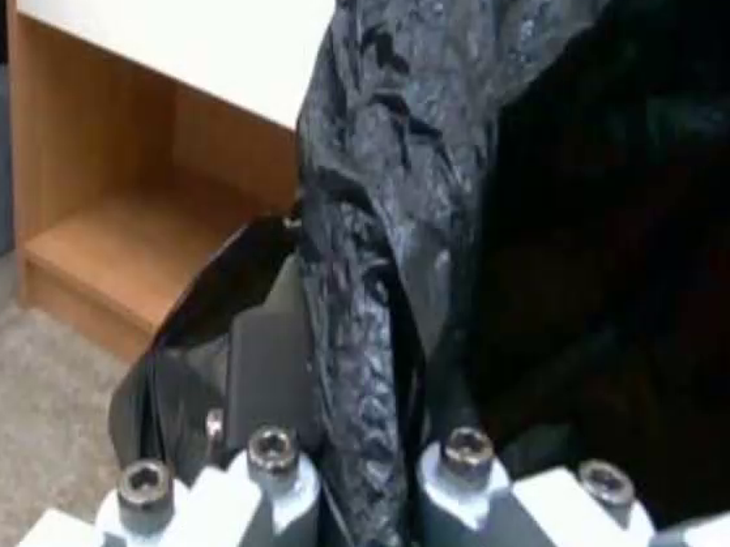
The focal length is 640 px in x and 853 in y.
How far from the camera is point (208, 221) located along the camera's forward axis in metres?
0.85

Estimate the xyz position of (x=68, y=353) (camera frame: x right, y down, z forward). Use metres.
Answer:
(-0.343, 0.069, 0.700)

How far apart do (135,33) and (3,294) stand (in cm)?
35.1

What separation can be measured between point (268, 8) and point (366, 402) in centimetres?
45.1

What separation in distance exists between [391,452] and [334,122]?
0.05 meters

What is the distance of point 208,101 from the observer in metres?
0.90

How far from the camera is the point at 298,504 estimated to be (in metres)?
0.09

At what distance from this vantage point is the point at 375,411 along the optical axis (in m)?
0.10

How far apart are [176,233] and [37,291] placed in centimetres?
18.2

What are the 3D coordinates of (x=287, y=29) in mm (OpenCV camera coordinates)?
(-62, -145, 509)

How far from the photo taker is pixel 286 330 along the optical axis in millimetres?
118

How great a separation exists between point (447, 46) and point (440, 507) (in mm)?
61

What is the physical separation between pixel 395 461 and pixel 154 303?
643 mm

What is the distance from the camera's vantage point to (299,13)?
1.645 feet

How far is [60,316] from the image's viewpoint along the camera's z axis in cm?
73.2

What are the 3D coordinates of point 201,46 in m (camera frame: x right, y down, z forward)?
(-0.141, -0.147, 0.541)

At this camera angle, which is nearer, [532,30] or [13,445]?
[532,30]

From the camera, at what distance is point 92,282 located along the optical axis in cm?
69.3

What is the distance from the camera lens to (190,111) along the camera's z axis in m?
0.92
